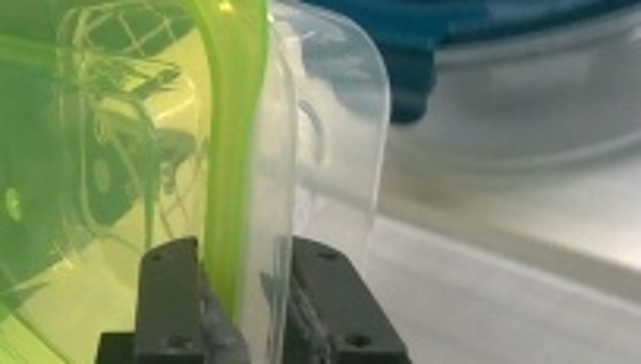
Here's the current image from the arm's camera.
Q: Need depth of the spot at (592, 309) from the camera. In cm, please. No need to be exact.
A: Around 42 cm.
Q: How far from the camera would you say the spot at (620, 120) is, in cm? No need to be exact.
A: Around 24 cm.
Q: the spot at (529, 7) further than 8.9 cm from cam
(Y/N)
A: Y.
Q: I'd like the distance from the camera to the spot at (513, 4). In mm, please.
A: Around 199 mm.
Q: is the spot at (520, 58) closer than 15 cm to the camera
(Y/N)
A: N.
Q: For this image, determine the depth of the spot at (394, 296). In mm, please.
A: Around 460 mm.
